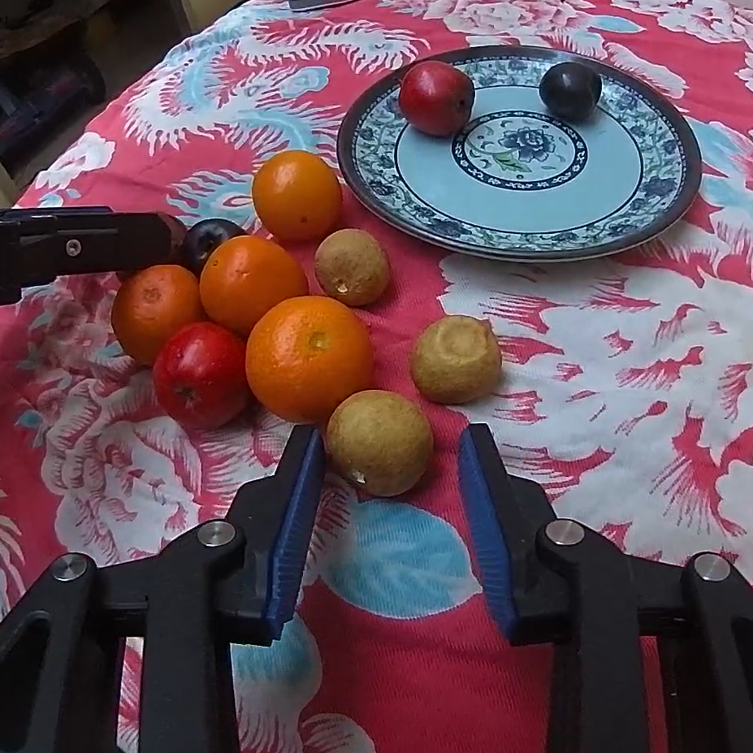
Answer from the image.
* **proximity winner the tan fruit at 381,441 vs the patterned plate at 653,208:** The tan fruit.
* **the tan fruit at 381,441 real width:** 2.6 cm.
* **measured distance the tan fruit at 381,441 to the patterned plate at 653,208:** 12.6 cm.
